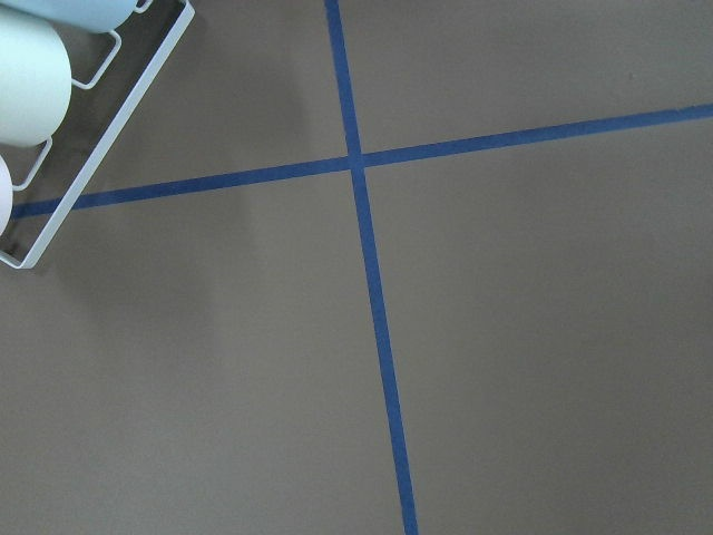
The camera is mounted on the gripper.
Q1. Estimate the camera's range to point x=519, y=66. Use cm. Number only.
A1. 36.6

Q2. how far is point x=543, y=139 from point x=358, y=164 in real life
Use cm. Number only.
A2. 13.2

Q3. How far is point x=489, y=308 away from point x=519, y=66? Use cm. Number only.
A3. 17.2

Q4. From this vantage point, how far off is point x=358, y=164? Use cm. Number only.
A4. 36.7

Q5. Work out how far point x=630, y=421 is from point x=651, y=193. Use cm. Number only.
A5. 16.3

